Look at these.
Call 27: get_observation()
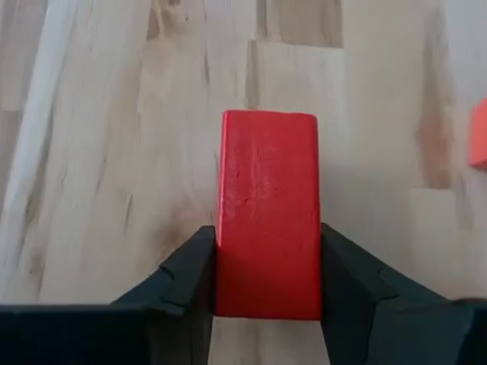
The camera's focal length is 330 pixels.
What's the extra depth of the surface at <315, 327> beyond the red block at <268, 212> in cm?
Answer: approx. 2.3 cm
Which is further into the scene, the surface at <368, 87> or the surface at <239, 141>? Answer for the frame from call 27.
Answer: the surface at <368, 87>
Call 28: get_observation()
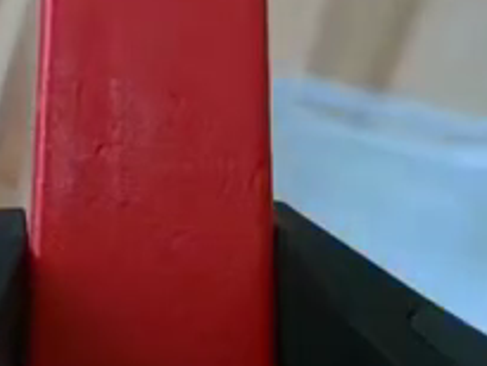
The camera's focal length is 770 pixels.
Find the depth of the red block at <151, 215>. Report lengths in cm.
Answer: approx. 9.0 cm
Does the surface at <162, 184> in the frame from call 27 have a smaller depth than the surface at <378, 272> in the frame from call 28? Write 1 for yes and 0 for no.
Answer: 0
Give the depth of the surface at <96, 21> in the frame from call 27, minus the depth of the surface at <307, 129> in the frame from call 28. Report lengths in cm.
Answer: -11.7 cm
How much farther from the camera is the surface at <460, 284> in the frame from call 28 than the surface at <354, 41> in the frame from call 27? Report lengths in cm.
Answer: 11.9 cm
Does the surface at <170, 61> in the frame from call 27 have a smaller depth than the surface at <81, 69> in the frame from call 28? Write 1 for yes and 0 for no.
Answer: 0
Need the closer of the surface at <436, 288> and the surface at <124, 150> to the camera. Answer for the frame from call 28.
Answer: the surface at <124, 150>
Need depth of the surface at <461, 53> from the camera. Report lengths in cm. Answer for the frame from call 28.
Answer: approx. 26.8 cm
